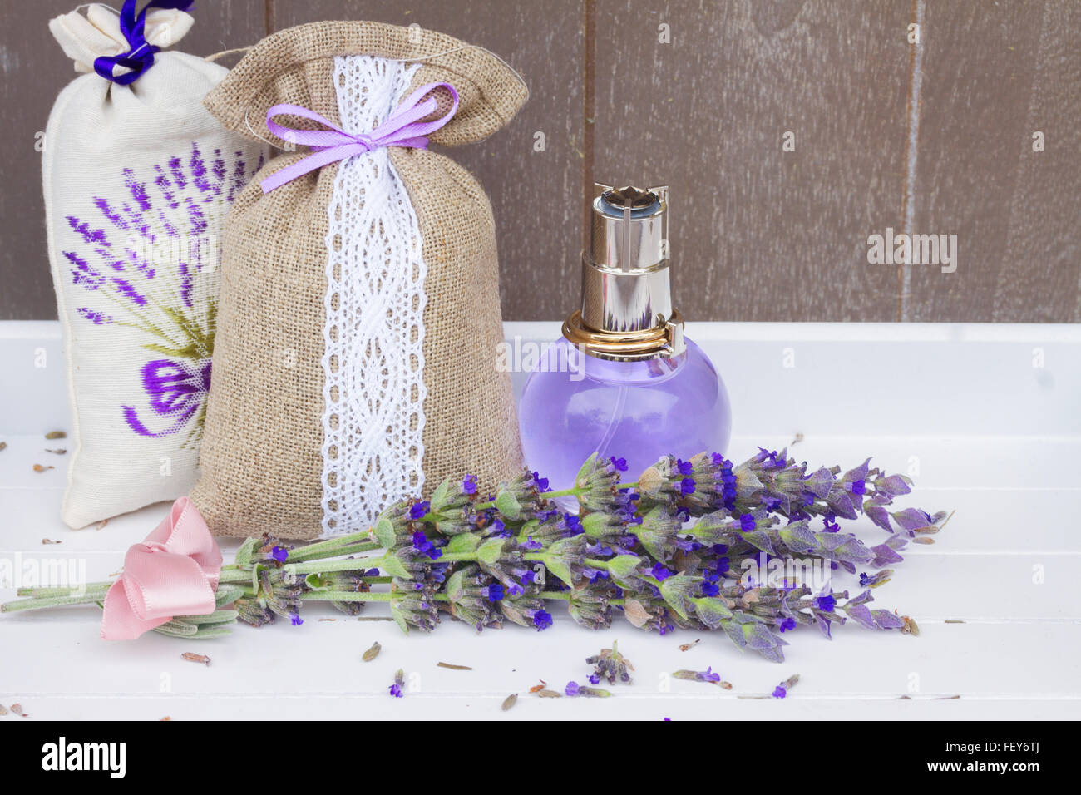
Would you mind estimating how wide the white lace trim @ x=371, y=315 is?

Somewhere near 2.4 centimeters.

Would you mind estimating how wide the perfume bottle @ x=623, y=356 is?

Somewhere near 4.6 centimeters.

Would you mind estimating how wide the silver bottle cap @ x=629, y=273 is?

Somewhere near 2.3 centimeters.

